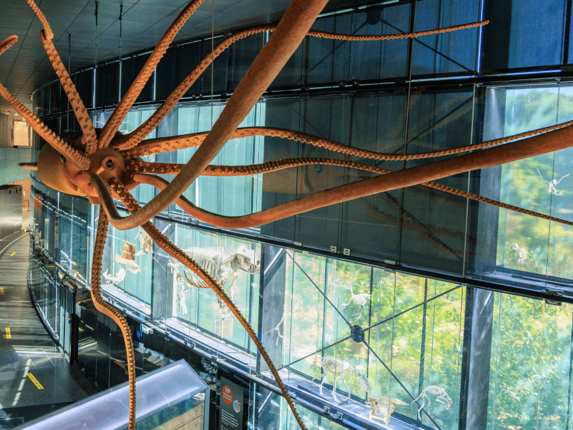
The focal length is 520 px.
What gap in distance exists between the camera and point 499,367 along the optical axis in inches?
201

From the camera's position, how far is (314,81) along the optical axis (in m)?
6.13

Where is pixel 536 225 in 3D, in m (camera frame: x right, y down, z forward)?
(2.13, 0.08, 4.78)

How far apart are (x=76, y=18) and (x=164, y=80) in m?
2.14

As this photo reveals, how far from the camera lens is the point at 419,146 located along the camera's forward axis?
5256 millimetres

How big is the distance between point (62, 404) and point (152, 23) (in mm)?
6819

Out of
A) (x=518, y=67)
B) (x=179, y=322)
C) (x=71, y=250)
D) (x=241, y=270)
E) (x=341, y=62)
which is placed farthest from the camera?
(x=71, y=250)

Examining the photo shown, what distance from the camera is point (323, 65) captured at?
19.8 feet

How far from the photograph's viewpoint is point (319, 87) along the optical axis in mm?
6064

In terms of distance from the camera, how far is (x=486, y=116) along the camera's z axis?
16.2 ft

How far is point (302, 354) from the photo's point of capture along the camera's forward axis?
21.8ft

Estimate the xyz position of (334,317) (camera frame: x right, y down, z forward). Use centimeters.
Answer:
(54, 121, 633)

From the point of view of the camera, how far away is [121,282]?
9.69 metres

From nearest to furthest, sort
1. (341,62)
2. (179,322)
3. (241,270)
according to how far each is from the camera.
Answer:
1. (341,62)
2. (241,270)
3. (179,322)

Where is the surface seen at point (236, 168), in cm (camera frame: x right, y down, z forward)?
(-12, -11, 118)

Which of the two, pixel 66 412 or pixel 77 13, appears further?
pixel 77 13

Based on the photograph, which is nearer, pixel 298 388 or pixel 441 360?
pixel 441 360

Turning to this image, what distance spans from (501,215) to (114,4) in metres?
4.74

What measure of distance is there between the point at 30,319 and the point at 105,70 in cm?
732

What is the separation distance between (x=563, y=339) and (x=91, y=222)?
868cm

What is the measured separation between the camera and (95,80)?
34.9 feet

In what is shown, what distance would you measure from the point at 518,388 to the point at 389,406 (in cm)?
129

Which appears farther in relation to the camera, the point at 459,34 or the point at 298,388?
the point at 298,388
